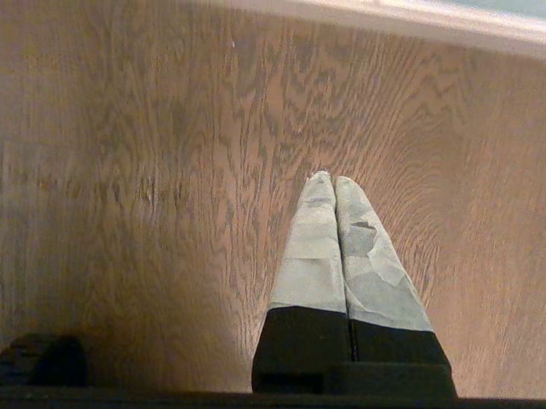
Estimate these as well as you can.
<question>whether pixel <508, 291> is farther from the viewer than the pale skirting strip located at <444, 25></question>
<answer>Yes.</answer>
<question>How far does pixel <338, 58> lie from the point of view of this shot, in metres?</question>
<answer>Close to 0.508 metres.</answer>
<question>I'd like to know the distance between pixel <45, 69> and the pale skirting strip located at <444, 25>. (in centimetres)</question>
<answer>approx 55.6 centimetres</answer>
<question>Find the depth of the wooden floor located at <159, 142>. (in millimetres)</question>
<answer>About 541 millimetres.</answer>
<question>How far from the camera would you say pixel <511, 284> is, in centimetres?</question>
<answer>The depth is 55.6 centimetres.</answer>
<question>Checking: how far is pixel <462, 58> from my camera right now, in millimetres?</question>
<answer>Roughly 497 millimetres.</answer>
